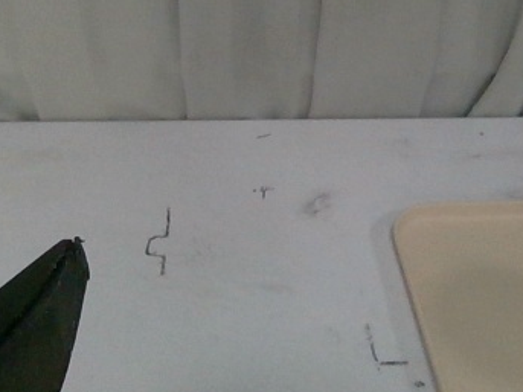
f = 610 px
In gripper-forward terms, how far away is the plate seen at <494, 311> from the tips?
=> 20.0cm
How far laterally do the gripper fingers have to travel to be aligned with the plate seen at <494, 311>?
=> Right: 14.3cm
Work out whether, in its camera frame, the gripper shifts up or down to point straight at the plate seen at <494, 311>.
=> Down
